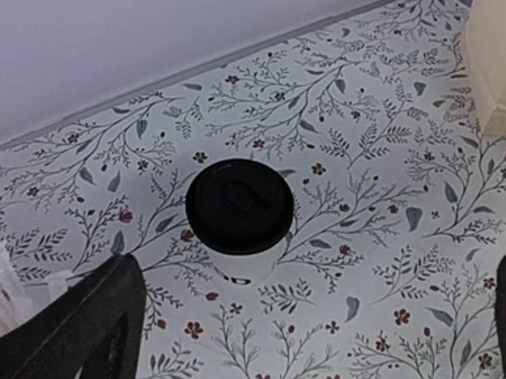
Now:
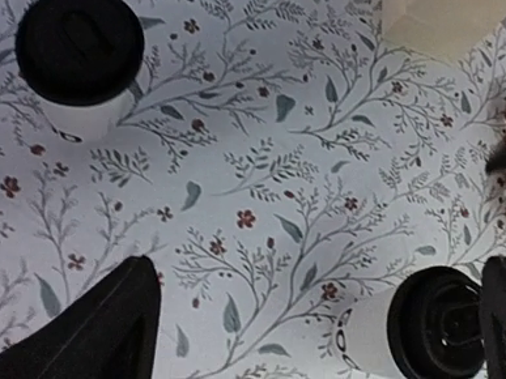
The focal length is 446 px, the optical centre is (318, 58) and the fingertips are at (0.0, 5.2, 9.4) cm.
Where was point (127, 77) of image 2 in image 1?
[286, 224]
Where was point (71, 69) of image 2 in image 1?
[238, 227]
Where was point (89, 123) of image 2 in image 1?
[256, 266]
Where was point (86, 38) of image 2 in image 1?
[245, 200]
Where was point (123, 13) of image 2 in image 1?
[269, 174]
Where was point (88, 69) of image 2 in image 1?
[252, 224]
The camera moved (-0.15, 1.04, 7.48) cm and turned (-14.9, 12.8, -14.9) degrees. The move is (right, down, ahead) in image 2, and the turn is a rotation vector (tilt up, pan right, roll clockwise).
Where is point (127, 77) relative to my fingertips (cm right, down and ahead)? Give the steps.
Same point in image 1: (286, 224)
Lens distortion: too large to triangulate
Depth by eye: about 26.4 cm
Right of the camera: about -12.0 cm
Down from the camera: about 1.2 cm
From the fingertips = (right, down, depth) - fingertips = (-12.0, 1.2, 26.4) - (0.0, 5.2, 9.4) = (-12.0, -4.0, 17.0) cm
Between the fingers? no
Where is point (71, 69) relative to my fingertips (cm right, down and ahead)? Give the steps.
Same point in image 1: (238, 227)
Lens distortion: too large to triangulate
Depth by eye: about 24.0 cm
Right of the camera: about -14.8 cm
Down from the camera: about 0.7 cm
From the fingertips = (right, down, depth) - fingertips = (-14.8, 0.7, 24.0) - (0.0, 5.2, 9.4) = (-14.8, -4.5, 14.6) cm
Between the fingers? no
